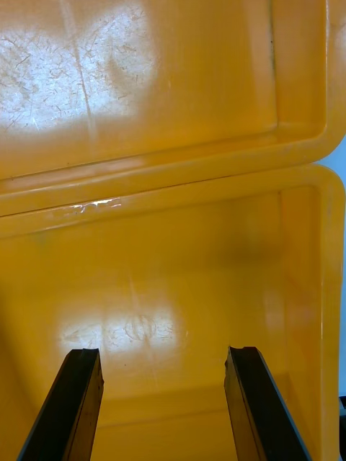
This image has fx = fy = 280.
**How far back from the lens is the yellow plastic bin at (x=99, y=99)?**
9.0 inches

